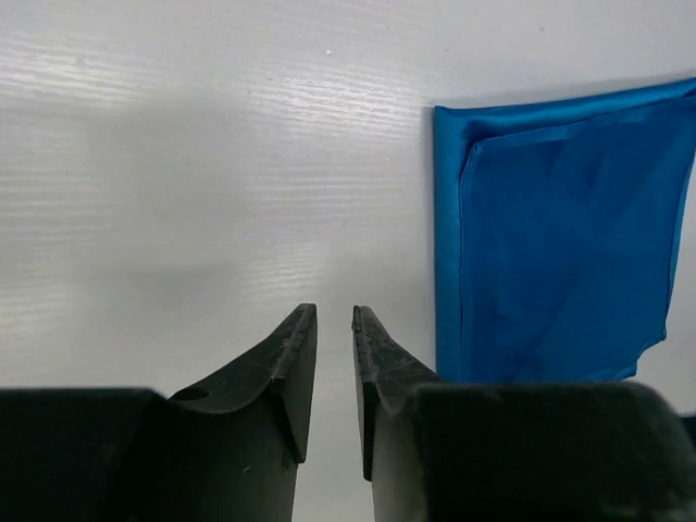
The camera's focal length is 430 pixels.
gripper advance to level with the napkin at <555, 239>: 0.12 m
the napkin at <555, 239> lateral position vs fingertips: Right by 0.15 m
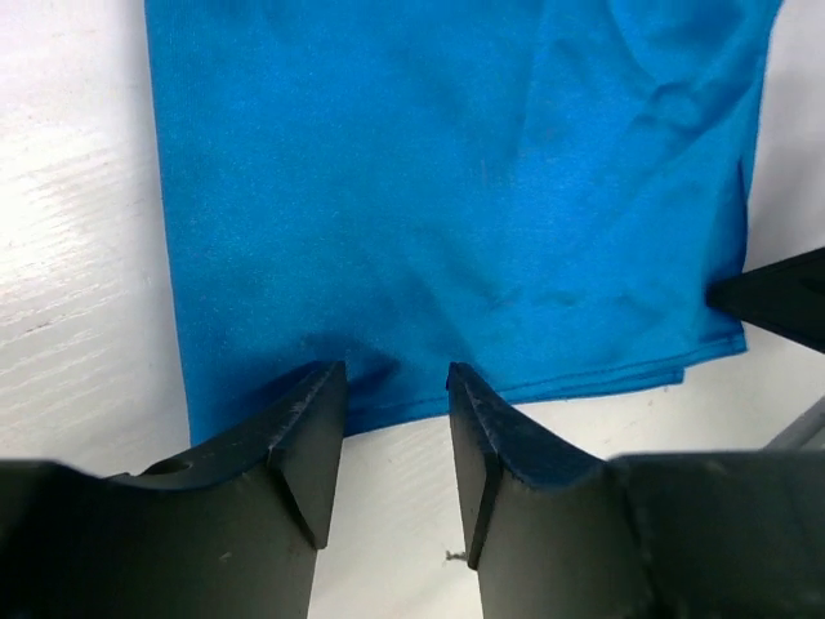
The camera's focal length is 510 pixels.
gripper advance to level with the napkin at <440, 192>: 0.06 m
